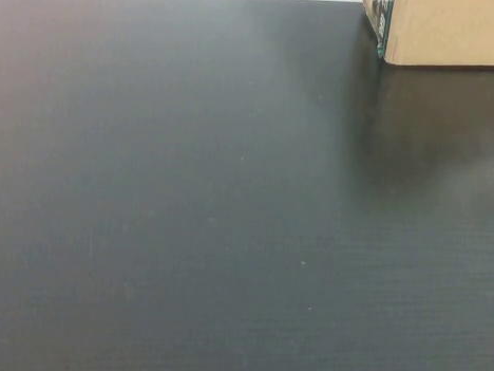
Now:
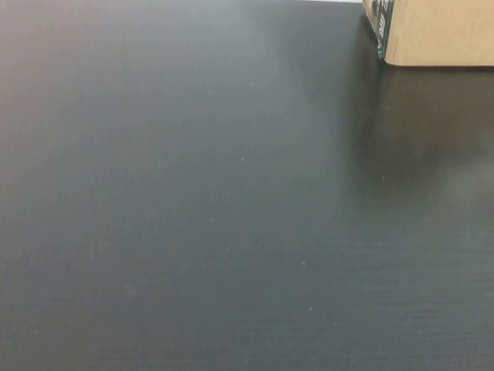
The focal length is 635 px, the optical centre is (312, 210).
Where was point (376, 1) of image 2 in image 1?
[376, 0]
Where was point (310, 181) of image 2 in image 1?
[310, 180]
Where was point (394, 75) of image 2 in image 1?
[393, 74]
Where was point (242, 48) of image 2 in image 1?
[241, 46]
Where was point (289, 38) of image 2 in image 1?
[289, 37]
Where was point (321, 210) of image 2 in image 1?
[320, 210]
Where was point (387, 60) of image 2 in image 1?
[387, 60]
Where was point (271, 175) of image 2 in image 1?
[271, 175]
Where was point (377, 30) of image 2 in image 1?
[377, 29]
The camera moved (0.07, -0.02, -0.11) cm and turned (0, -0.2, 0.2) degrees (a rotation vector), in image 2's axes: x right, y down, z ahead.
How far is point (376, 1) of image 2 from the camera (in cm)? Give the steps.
In image 1: (376, 0)
Lens distortion: small
Corrected for the turn = (376, 0) rotated by (0, 0.2, -0.2) degrees = (378, 0)
Disparity in x = 378 − 376 = 2 px, too small to triangulate
Estimated depth ≈ 51.3 cm
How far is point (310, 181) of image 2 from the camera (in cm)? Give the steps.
In image 1: (310, 180)
Lens distortion: small
Corrected for the turn = (310, 180) rotated by (0, 0.2, -0.2) degrees = (312, 180)
Disparity in x = 312 − 310 = 2 px, too small to triangulate
Estimated depth ≈ 37.7 cm
